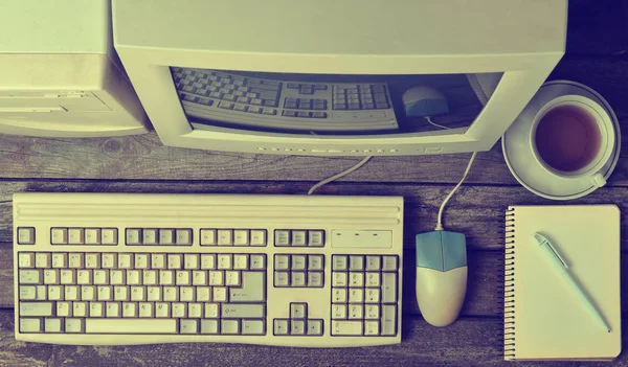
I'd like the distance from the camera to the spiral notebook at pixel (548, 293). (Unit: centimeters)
The depth is 109.2 cm.

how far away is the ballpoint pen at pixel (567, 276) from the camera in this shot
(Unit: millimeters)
About 1084 mm from the camera.

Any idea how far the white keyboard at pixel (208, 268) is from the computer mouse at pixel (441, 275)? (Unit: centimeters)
27.0 cm

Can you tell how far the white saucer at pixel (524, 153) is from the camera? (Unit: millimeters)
I'd say 1078 mm.

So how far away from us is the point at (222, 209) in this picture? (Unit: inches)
Depth: 41.9 in.

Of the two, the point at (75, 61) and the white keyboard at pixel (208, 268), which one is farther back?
The white keyboard at pixel (208, 268) is the farther one.

